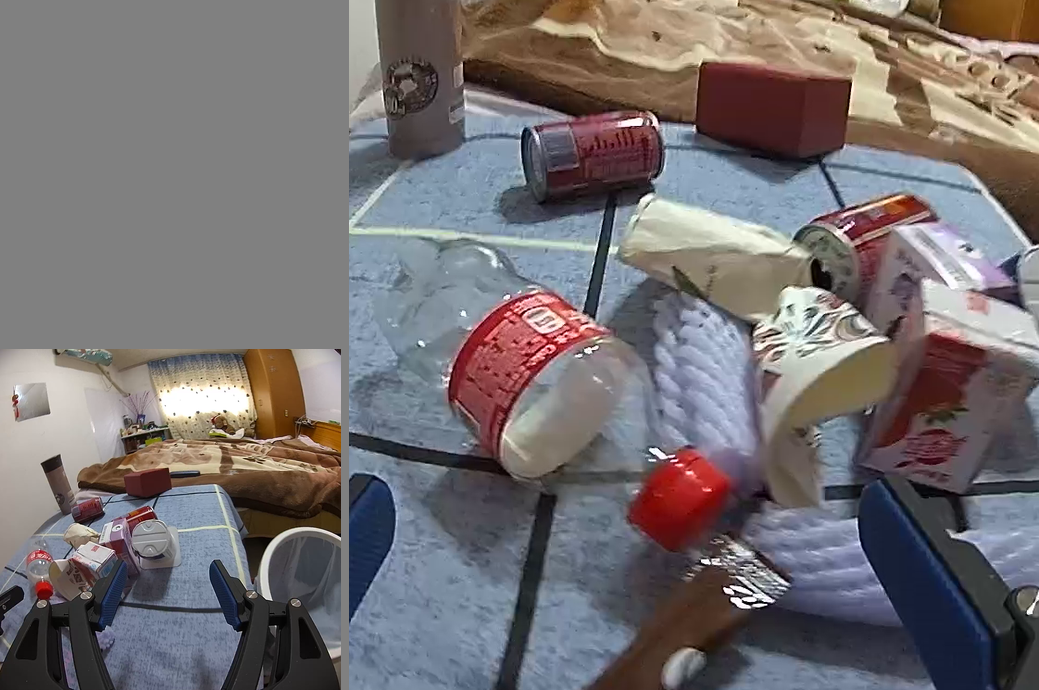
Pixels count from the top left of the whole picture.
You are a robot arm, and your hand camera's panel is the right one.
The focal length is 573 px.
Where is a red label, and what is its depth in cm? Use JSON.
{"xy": [522, 368], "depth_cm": 16.9}
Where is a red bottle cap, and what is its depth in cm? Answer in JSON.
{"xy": [677, 497], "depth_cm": 15.3}
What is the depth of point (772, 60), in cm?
88.5
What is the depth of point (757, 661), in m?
0.15
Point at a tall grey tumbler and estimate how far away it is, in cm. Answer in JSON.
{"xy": [417, 30], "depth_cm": 35.1}
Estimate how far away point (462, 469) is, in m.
0.20
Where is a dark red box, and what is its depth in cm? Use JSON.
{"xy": [772, 108], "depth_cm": 40.2}
